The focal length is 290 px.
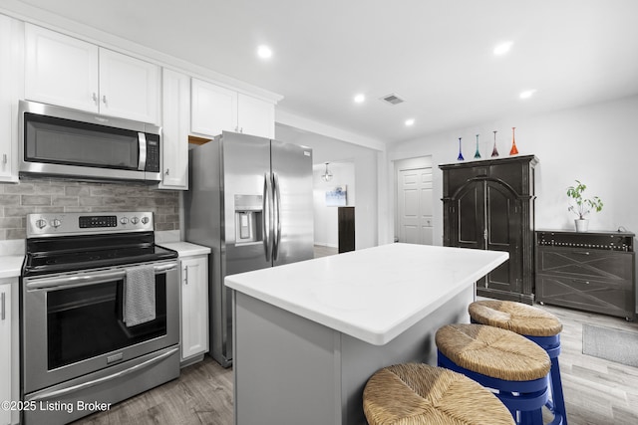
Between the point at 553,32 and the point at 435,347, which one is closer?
the point at 435,347

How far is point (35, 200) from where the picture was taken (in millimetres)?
2096

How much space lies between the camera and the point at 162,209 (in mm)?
2732

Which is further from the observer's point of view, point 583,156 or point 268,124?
point 583,156

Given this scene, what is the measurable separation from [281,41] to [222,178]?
1.18m

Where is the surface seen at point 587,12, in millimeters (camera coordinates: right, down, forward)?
(1831, -1366, 1984)

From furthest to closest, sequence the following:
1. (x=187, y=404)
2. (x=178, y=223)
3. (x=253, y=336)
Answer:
(x=178, y=223), (x=187, y=404), (x=253, y=336)

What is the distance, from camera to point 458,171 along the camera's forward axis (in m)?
4.34

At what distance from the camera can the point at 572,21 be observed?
208cm

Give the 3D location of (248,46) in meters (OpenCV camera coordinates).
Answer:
(-0.57, -1.34, 2.35)

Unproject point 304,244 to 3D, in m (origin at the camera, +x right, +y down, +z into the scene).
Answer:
(-0.14, 0.31, 2.79)

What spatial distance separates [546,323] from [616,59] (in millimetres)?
2817

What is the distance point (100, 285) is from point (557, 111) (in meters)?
5.51

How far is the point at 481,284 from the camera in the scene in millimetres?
4105

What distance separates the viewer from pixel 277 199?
2572mm

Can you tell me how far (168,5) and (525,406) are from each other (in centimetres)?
278

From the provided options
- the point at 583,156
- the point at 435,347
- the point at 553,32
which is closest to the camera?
the point at 435,347

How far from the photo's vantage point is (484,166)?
4.09m

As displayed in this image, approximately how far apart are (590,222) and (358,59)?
372 cm

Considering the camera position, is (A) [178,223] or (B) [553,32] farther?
(A) [178,223]

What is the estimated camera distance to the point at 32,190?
6.86 feet

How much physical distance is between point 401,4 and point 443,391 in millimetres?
2151

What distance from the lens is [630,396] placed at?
6.40ft
